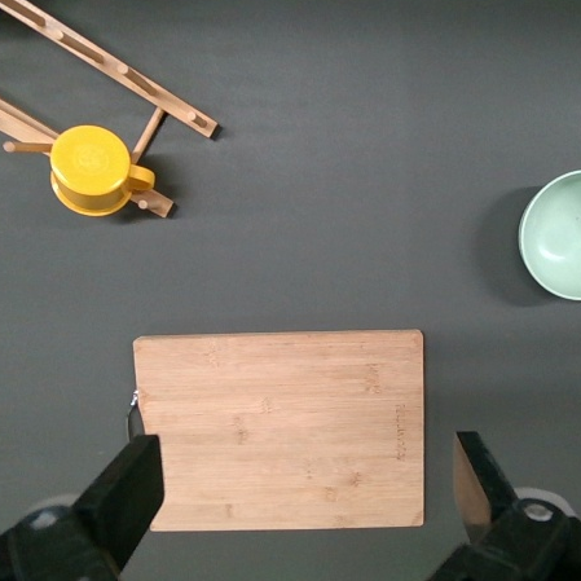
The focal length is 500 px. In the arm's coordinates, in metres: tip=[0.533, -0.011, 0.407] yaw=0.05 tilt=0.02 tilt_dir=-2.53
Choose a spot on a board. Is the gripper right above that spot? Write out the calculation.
Board: pixel (280, 426)
Spot straight below the gripper: (339, 294)
Offset right in the image ≈ -0.073 m
Offset up in the image ≈ -0.154 m
Image right, in the arm's axes = (cos(yaw), sin(yaw)) = (cos(0.05), sin(0.05)) = (0.999, 0.050)
Image up, in the arm's axes = (-sin(yaw), cos(yaw)) = (-0.050, 0.999)
Move = offset right × image right + offset up × image up = -0.073 × (0.999, 0.050) + (-0.154) × (-0.050, 0.999) = (-0.065, -0.157) m
New position = tip + move = (0.533, -0.011) + (-0.065, -0.157) = (0.468, -0.168) m
Length of the move = √((-0.065)² + (-0.157)²) = 0.170 m
Lined up (within 0.02 m)? 0.170 ≥ 0.02, so no
